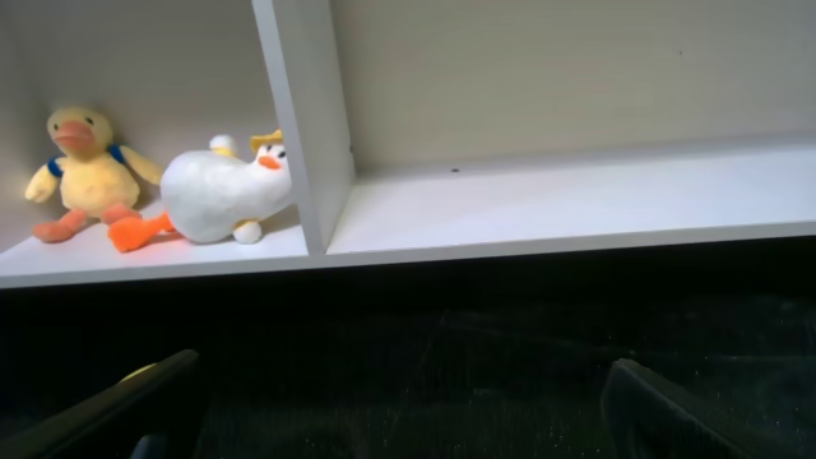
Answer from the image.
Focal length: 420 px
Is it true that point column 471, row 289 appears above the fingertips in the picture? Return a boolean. true
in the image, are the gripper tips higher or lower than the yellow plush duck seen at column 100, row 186 lower
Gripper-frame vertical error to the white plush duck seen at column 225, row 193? 5.2 centimetres down
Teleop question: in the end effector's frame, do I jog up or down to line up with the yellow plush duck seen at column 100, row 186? down
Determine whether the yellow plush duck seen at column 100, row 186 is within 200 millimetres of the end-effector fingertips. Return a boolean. false
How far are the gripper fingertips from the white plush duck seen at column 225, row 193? ~27.2 centimetres
